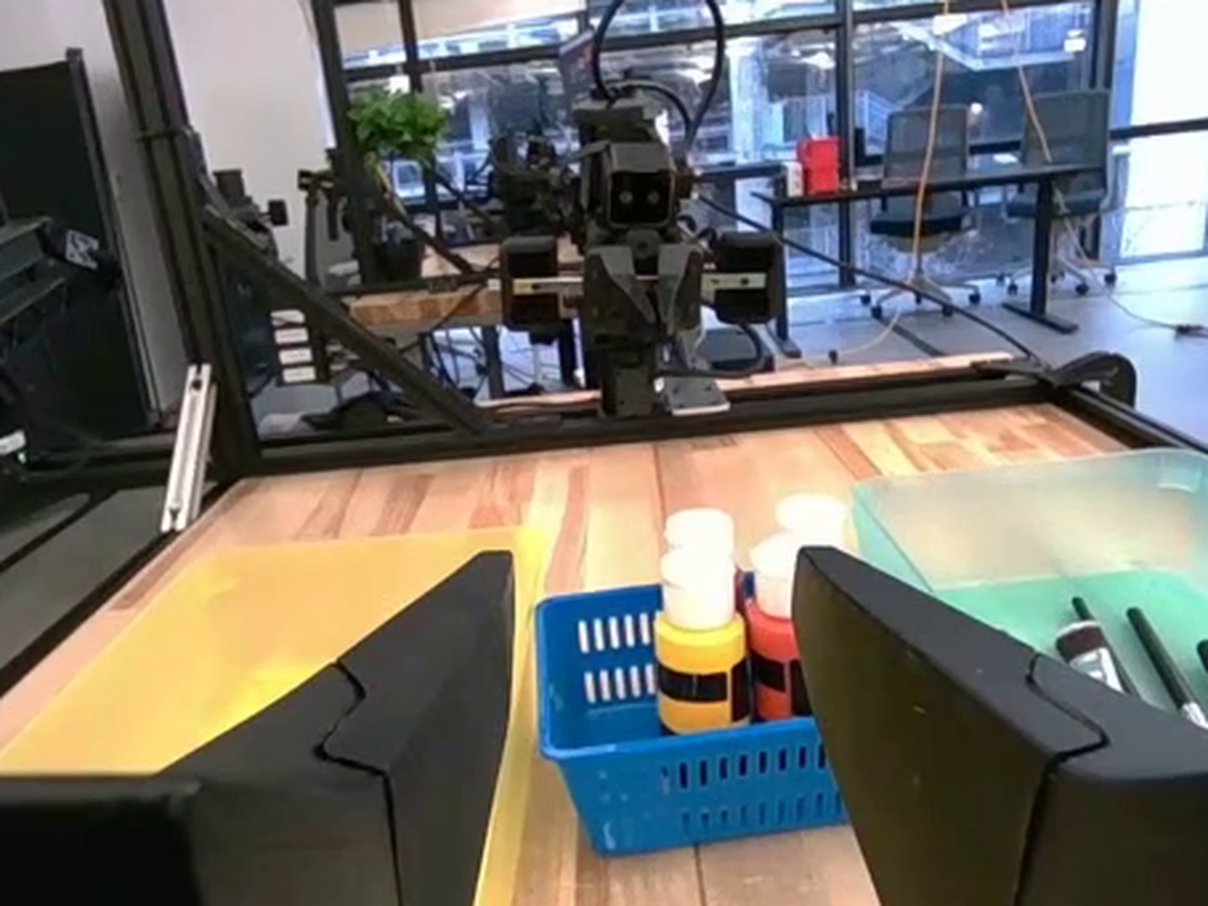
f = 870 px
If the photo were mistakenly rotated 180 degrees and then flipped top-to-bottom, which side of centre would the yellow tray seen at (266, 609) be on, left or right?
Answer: right
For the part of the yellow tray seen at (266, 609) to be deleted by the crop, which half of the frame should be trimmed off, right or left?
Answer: left
